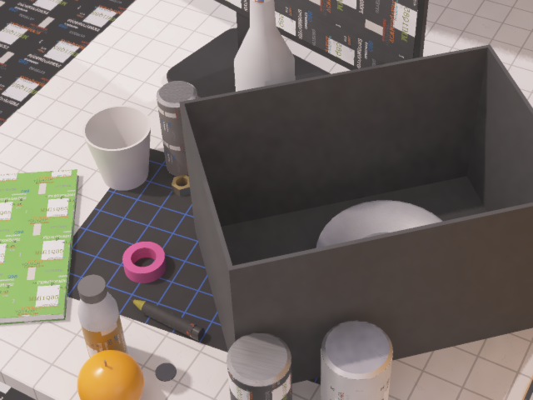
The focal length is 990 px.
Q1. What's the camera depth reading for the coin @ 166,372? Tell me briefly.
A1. Looks like 1.14m.

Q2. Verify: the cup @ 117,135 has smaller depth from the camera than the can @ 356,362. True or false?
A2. False

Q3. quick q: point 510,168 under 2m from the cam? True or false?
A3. True

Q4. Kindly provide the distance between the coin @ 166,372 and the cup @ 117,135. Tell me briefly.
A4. Looks like 0.37m.

